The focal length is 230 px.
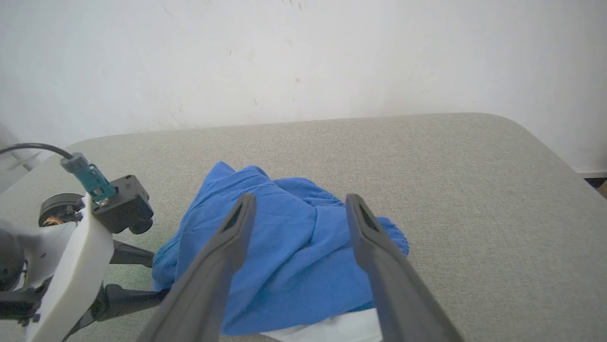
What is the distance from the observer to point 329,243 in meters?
0.19

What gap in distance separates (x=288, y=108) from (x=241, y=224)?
0.58 metres

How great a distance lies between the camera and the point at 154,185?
0.37 metres

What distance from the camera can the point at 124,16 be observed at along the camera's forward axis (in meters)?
0.52

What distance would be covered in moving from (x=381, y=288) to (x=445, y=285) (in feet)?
0.64

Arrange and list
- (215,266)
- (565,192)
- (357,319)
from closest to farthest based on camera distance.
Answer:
(215,266), (357,319), (565,192)

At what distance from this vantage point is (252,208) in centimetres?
9.9

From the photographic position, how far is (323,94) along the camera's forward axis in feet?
1.98

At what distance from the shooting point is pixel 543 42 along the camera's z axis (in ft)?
1.53

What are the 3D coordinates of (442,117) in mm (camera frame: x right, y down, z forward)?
(280, -107, 463)

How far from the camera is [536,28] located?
451 mm

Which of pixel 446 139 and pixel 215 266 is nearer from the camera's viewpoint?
pixel 215 266

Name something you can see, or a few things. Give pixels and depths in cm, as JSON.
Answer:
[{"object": "scuffed white wall", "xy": [304, 56], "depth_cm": 54.6}]

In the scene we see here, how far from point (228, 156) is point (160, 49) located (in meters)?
0.39

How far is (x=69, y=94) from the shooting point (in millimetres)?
677

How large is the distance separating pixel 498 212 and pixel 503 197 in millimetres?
30

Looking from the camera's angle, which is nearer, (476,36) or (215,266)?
(215,266)

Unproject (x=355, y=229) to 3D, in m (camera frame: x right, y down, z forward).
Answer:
(0.021, 0.023, 0.090)
